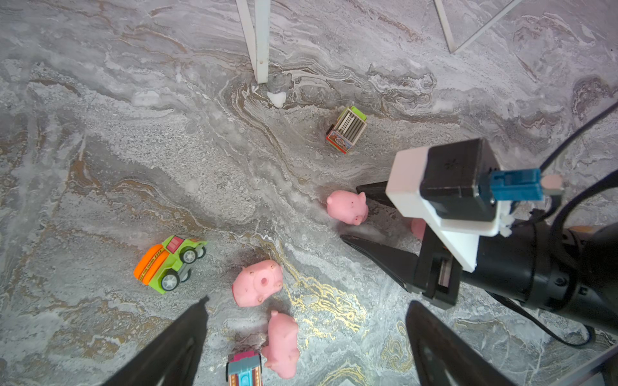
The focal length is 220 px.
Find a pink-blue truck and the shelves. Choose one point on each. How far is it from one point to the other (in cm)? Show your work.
Pink-blue truck: pixel (244, 369), depth ≈ 17.4 cm
Shelves: pixel (261, 40), depth ≈ 18.3 cm
Gap in the image plane ≈ 25.4 cm
Depth gap = 18.3 - 17.4 = 0.9 cm
Total distance = sqrt(gap in the image plane^2 + depth gap^2) = sqrt(25.4^2 + 0.9^2) = 25.4 cm
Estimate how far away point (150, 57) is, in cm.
22.0
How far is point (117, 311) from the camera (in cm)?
18.6
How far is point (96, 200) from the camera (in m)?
0.194
